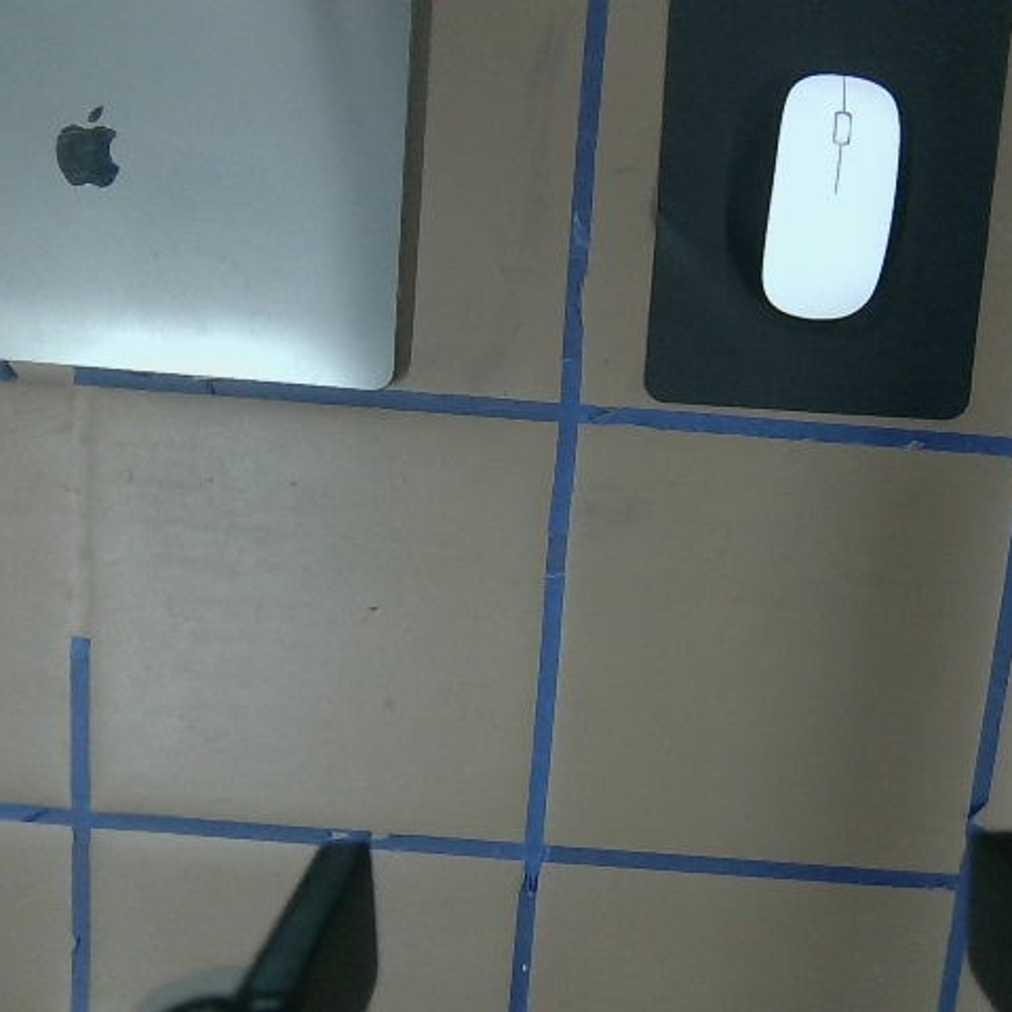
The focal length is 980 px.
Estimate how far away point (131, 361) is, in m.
0.49
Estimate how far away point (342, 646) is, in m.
0.52
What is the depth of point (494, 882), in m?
0.54
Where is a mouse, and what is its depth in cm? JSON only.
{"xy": [838, 146], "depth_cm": 45.9}
